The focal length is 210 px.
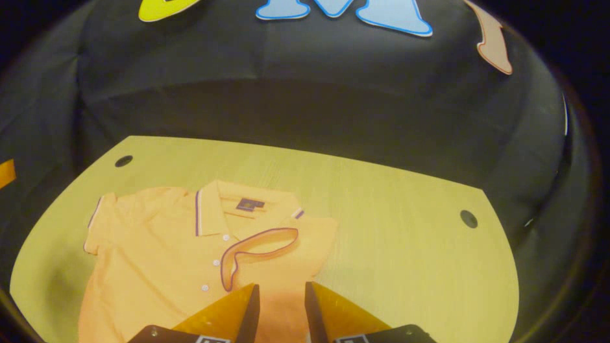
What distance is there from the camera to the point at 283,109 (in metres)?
0.458

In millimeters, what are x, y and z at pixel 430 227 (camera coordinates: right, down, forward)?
(242, 110, 330)

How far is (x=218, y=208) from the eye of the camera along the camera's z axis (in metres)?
0.314

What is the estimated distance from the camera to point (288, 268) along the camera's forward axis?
23.7 centimetres

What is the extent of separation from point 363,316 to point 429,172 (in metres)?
0.517

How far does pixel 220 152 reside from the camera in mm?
492

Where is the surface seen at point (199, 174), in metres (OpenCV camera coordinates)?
(-0.225, 0.003, 0.406)

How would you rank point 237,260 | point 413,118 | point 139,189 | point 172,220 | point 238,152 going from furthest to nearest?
point 238,152 > point 413,118 > point 139,189 > point 172,220 > point 237,260

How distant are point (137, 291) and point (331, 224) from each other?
30.8 cm

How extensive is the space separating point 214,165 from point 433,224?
1.592 ft

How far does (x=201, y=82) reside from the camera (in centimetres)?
42.9

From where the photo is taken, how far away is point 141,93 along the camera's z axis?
1.489 feet

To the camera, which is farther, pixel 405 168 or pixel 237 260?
pixel 405 168

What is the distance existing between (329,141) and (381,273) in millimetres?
349

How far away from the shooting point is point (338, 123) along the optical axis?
460 mm

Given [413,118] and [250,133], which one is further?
[250,133]

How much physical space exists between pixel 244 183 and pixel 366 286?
30.2cm

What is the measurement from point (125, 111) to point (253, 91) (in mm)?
516

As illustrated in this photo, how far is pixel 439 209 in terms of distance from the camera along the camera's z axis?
0.375 m

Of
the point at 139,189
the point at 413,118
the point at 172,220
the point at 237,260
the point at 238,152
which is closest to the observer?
the point at 237,260

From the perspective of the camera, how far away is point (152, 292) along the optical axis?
170 mm

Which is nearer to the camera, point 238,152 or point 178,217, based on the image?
point 178,217

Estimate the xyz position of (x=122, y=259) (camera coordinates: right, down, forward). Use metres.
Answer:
(-0.277, 0.143, 0.198)
